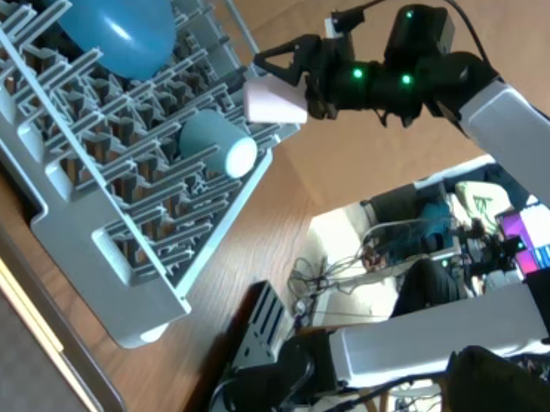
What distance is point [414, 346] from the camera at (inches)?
Close to 18.6 in.
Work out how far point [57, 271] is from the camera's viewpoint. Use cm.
Somewhere near 44.2 cm.
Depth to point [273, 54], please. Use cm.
Depth: 62.5 cm.
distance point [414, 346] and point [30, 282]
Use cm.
They're about 35.6 cm apart.
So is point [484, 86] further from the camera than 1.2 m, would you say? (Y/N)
N
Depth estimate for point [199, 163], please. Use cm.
I'd say 55.6 cm.
